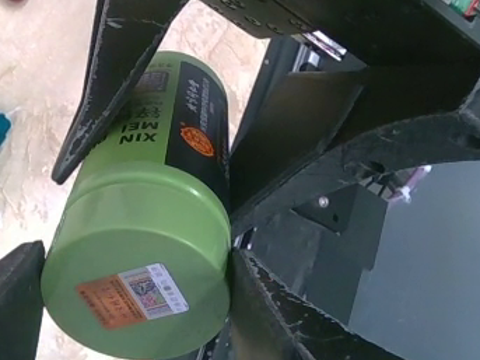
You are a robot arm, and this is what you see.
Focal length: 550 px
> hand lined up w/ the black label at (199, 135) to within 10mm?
no
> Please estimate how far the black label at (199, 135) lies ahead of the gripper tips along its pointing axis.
approximately 39mm
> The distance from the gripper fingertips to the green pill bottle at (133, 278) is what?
approximately 14mm
